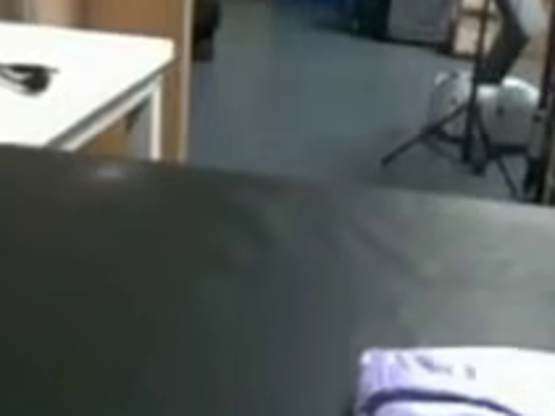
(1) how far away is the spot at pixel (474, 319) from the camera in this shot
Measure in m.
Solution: It's roughly 0.502 m from the lens.
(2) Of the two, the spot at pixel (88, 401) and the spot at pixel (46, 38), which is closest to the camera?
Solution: The spot at pixel (88, 401), I think.
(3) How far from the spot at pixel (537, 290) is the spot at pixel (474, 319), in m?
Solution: Roughly 0.067 m in a straight line.
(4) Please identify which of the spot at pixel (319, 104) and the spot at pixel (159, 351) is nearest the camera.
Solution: Should be the spot at pixel (159, 351).
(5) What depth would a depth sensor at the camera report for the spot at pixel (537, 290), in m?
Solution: I'd say 0.543 m.
